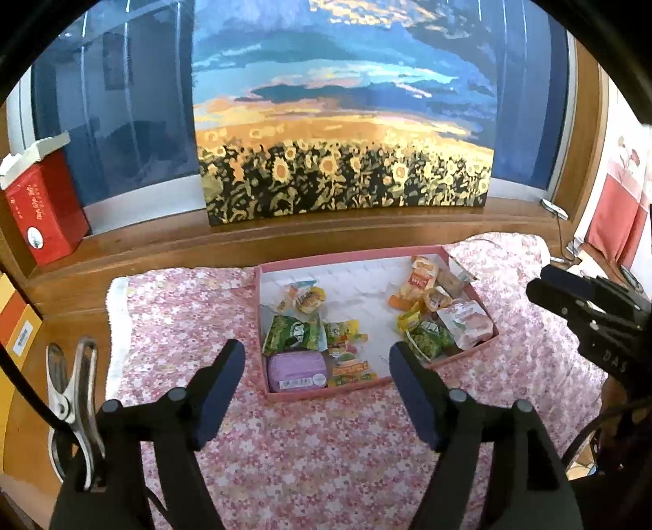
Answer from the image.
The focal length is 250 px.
The wooden ledge at pixel <163, 245> is it farther from camera than the green packet at pixel <294, 332>? Answer yes or no. Answer: Yes.
From the camera, how far is the floral cloth at pixel <183, 310>? Use a full sentence. Answer: Along the camera's viewing axis, the floral cloth at pixel <183, 310> is 29.7 centimetres out.
Find the real distance, not the image one, between the purple packet at pixel <298, 369> and the wooden ledge at pixel <163, 245>. Use a full sentence. Answer: The Euclidean distance from the purple packet at pixel <298, 369> to the wooden ledge at pixel <163, 245> measures 24.2 centimetres.
Is the yellow jelly cup at pixel <310, 300> at a shallower depth than the pink tray at pixel <346, 257>? Answer yes or no. Answer: Yes.
Need depth of the sunflower painting at pixel <342, 179> from the camera. Use a full sentence. Answer: From the lens, the sunflower painting at pixel <342, 179> is about 32.1 centimetres away.
Is distance camera to the point at <264, 268> smaller than 76 centimetres? Answer yes or no. Answer: Yes.
How distant is the floral cloth at pixel <183, 310> from the green packet at pixel <294, 332>? Use a full sentence. Answer: A straight line from the green packet at pixel <294, 332> to the floral cloth at pixel <183, 310> would be 16.3 centimetres long.
Could you estimate how far the point at <217, 416> is from the camera? Use a full sentence. Answer: The z-distance from the camera to the point at <217, 416> is 7.4 centimetres.
